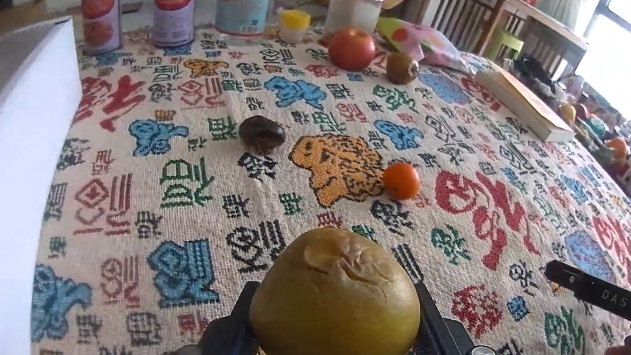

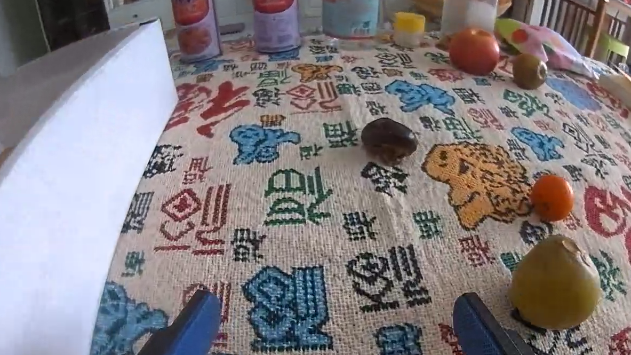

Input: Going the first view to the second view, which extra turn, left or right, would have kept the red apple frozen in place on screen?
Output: right
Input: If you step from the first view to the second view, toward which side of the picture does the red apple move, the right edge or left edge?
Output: right edge
